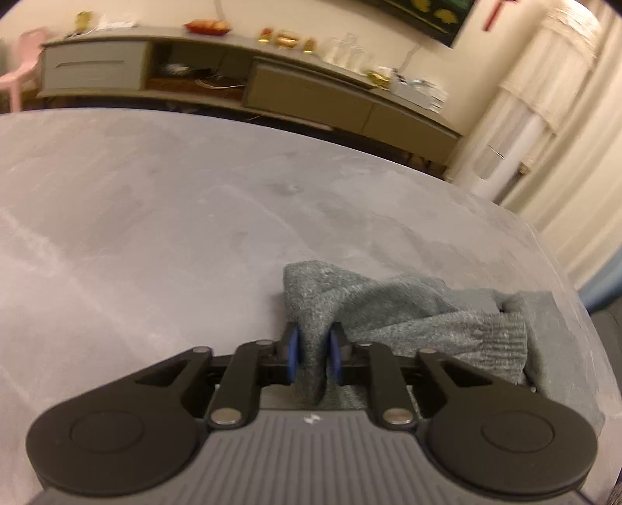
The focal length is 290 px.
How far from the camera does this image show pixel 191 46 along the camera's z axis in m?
1.00

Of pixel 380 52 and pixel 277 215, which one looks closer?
pixel 277 215

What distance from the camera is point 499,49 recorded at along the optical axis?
1153 millimetres

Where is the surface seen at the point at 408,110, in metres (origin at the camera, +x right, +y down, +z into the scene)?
(0.469, -0.766, 1.241)

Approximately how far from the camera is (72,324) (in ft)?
0.40

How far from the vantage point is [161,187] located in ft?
0.71

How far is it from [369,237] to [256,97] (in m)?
1.11

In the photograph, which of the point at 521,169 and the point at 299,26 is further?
the point at 521,169

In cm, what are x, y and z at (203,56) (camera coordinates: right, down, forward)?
(-52.7, -99.7, 105.0)

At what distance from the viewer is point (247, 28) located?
1.06m

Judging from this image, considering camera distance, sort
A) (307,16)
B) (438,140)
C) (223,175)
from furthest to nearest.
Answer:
(438,140) → (307,16) → (223,175)

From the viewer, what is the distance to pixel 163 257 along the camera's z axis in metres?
0.18

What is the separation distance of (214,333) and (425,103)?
1725 mm

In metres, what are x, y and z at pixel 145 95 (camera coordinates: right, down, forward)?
(-0.734, -0.742, 0.958)

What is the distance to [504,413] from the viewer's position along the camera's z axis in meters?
0.06

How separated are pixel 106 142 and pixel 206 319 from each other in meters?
0.23

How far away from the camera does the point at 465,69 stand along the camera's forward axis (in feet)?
4.26

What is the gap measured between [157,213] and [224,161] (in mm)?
100

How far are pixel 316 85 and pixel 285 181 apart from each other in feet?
3.47

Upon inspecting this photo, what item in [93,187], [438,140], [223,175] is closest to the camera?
[93,187]

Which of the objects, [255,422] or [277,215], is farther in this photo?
[277,215]

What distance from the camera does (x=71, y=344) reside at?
0.12 metres
